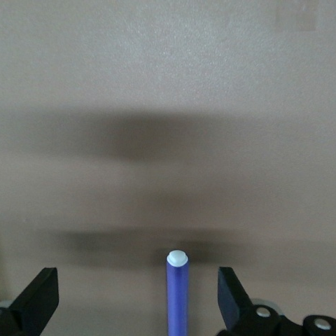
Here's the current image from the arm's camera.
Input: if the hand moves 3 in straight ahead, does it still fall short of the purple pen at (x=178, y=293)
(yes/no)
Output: No.
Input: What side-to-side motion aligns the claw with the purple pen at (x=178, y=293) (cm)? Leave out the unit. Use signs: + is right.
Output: 2.7
